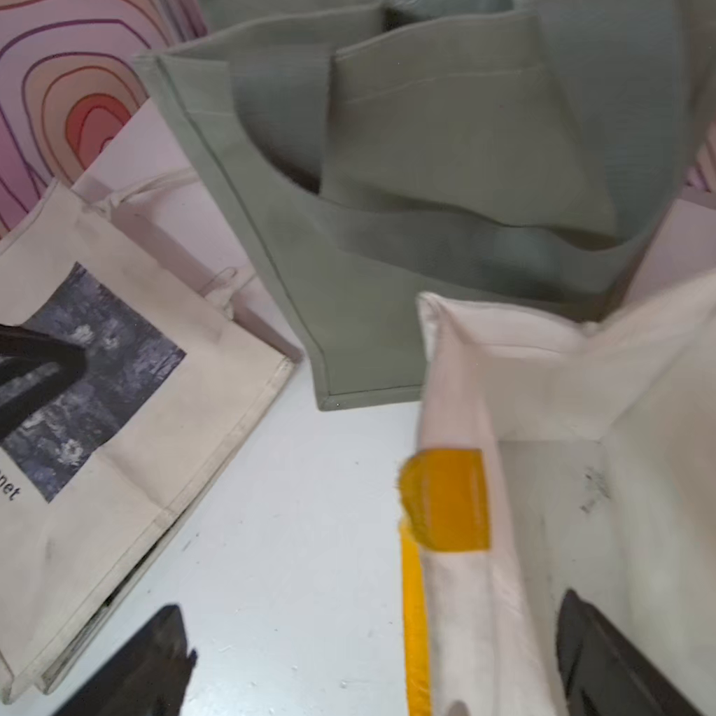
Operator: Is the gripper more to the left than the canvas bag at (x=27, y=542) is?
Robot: no
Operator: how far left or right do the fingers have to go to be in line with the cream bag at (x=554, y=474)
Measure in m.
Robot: 0.138 meters right
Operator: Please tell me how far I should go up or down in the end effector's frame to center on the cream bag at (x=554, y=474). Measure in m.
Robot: 0.159 meters down
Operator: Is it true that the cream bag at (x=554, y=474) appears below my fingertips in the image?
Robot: no
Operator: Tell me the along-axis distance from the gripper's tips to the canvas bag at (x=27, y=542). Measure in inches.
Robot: 8.8 inches
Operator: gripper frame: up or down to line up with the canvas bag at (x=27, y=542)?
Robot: down
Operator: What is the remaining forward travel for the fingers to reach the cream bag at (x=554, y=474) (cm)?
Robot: 24.2 centimeters
